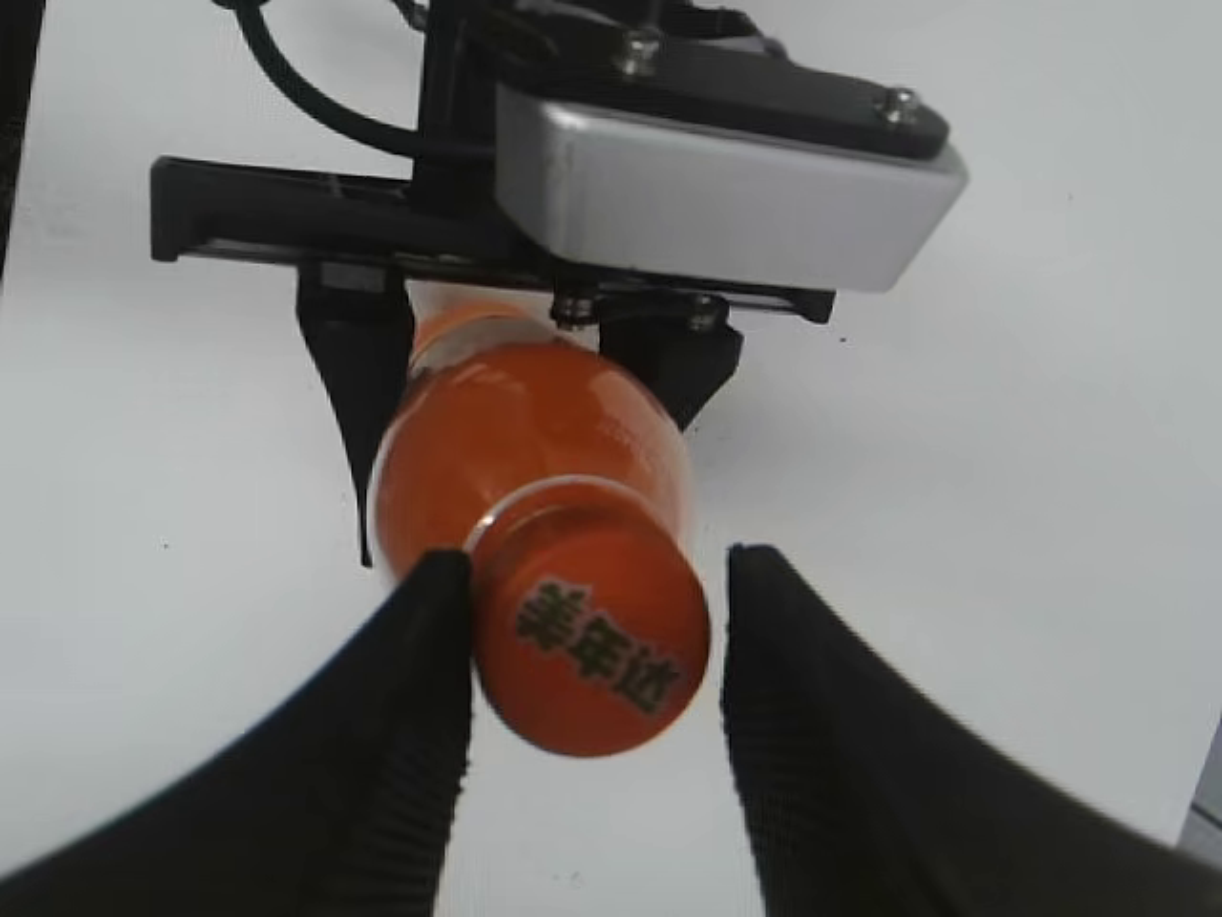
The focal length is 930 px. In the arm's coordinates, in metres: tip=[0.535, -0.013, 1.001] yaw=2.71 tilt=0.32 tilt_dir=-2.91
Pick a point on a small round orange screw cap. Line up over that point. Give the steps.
Small round orange screw cap: pixel (592, 616)
Spot straight below the gripper: (606, 620)
Offset right in the picture ≈ -0.004 m
Offset up in the picture ≈ 0.007 m
Picture right, in the arm's axes = (cos(yaw), sin(yaw)) = (cos(2.71), sin(2.71)) = (-0.908, 0.418)
Picture up, in the arm's axes = (-sin(yaw), cos(yaw)) = (-0.418, -0.908)
Move = offset right × picture right + offset up × picture up = -0.004 × (-0.908, 0.418) + 0.007 × (-0.418, -0.908) = (0.001, -0.008) m
New position = tip + move = (0.535, -0.013) + (0.001, -0.008) = (0.536, -0.021) m
Length of the move = √(0.001² + (-0.008)²) = 0.008 m
Lined up before moving (within 0.02 m)? 0.008 < 0.02, so yes
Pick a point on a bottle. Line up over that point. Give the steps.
Bottle: pixel (527, 457)
Spot straight below the gripper: (606, 620)
Offset right in the picture ≈ -0.004 m
Offset up in the picture ≈ 0.014 m
Picture right, in the arm's axes = (cos(yaw), sin(yaw)) = (cos(2.71), sin(2.71)) = (-0.908, 0.418)
Picture up, in the arm's axes = (-sin(yaw), cos(yaw)) = (-0.418, -0.908)
Move = offset right × picture right + offset up × picture up = -0.004 × (-0.908, 0.418) + 0.014 × (-0.418, -0.908) = (-0.002, -0.014) m
New position = tip + move = (0.535, -0.013) + (-0.002, -0.014) = (0.533, -0.027) m
Length of the move = √((-0.002)² + (-0.014)²) = 0.014 m
Lined up before moving (within 0.02 m)? 0.014 < 0.02, so yes
